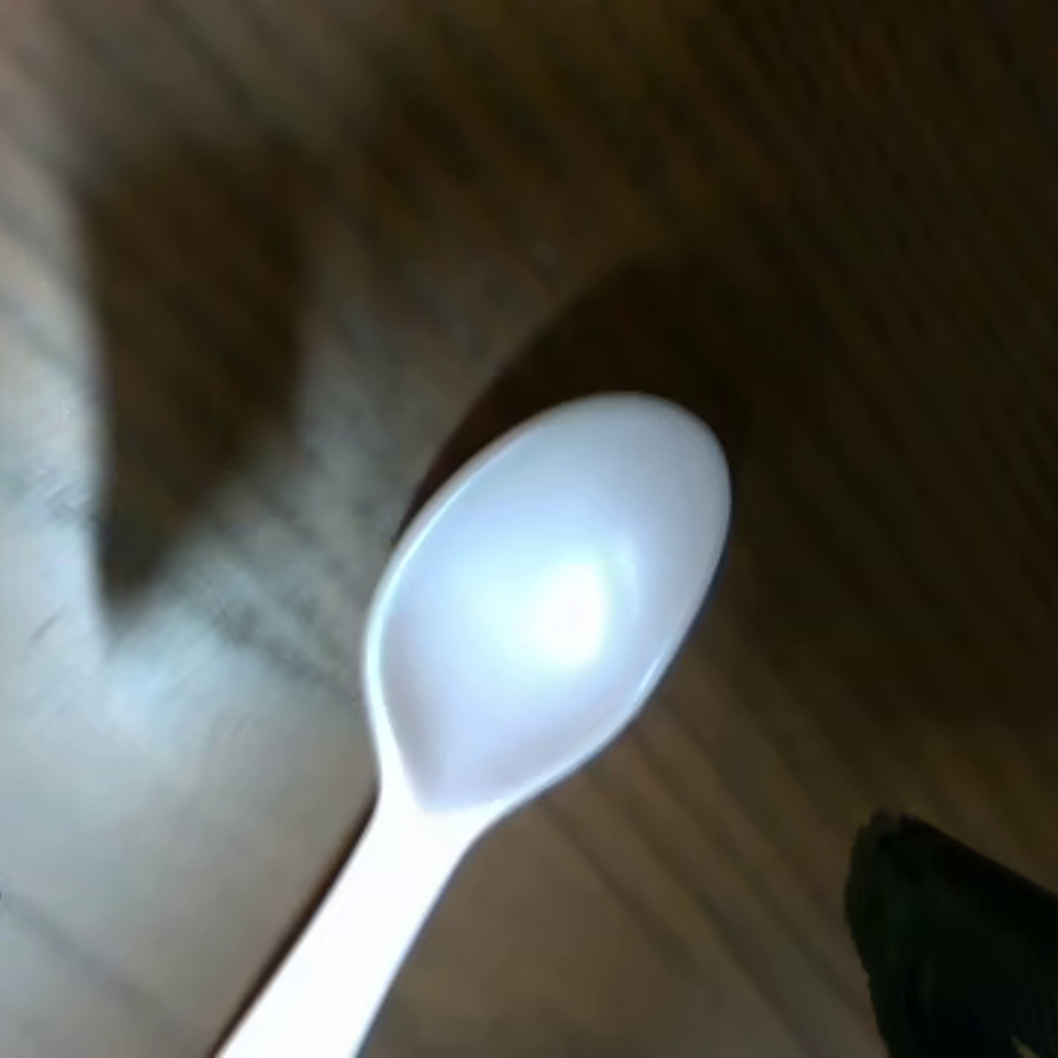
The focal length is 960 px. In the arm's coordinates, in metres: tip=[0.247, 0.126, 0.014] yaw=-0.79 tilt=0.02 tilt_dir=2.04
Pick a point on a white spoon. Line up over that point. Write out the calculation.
White spoon: pixel (539, 592)
Where the gripper would land: (404, 743)
Gap right in the image ≈ 0.014 m
Gap up in the image ≈ 0.020 m
Image right, in the arm's axes = (cos(yaw), sin(yaw)) = (cos(-0.79), sin(-0.79)) = (0.704, -0.710)
Image up, in the arm's axes = (-sin(yaw), cos(yaw)) = (0.710, 0.704)
Move = gap right × image right + gap up × image up = 0.014 × (0.704, -0.710) + 0.020 × (0.710, 0.704) = (0.024, 0.004) m
New position = tip + move = (0.247, 0.126) + (0.024, 0.004) = (0.271, 0.130) m
Distance to move = √(0.024² + 0.004²) = 0.024 m
Lined up before the move (within 0.02 m)? 0.024 ≥ 0.02, so no
